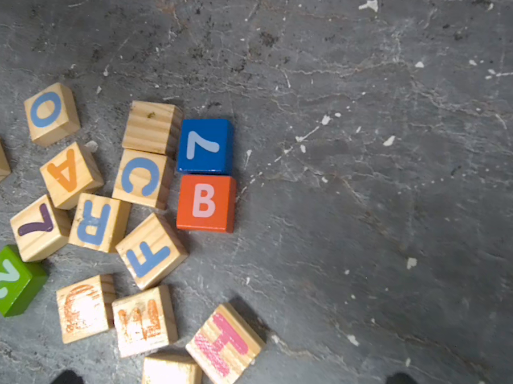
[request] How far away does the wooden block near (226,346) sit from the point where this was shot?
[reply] 197 millimeters
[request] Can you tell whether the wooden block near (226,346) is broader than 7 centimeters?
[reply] No
